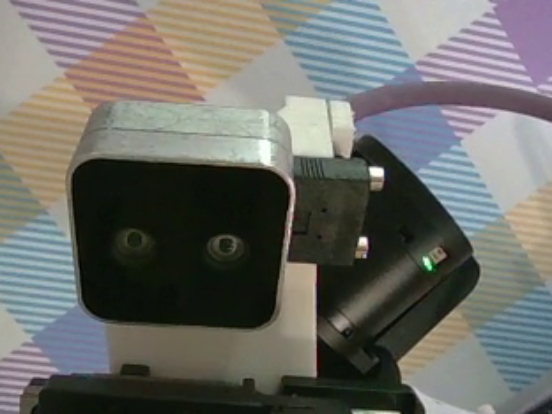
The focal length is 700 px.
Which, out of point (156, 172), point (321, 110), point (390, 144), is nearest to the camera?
point (156, 172)

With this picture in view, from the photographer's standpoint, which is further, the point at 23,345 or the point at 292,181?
the point at 23,345

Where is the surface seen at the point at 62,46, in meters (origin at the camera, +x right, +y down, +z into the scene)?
(-0.186, -0.140, 0.600)

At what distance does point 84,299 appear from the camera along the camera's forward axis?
139 mm

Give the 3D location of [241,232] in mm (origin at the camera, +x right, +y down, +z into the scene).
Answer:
(-7, 5, 133)

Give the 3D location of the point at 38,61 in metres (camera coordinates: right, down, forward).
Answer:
(-0.208, -0.127, 0.598)

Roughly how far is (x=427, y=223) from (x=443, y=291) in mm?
31

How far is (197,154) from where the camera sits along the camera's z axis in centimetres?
12.5

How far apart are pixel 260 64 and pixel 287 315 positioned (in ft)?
1.605

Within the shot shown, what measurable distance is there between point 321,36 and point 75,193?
1.765ft

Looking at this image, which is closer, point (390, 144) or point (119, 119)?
point (119, 119)

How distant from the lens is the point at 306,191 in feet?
0.460

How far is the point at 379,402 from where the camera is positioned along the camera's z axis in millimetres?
171

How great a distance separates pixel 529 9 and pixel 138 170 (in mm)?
624

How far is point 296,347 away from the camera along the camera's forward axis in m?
0.173

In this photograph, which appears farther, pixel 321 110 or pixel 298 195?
pixel 321 110

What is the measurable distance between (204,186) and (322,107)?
0.051 m

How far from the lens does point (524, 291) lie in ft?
2.376

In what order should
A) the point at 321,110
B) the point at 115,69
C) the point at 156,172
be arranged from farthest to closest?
1. the point at 115,69
2. the point at 321,110
3. the point at 156,172

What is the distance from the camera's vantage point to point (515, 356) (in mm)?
738

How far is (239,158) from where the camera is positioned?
0.126 metres

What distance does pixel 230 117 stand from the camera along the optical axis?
137mm
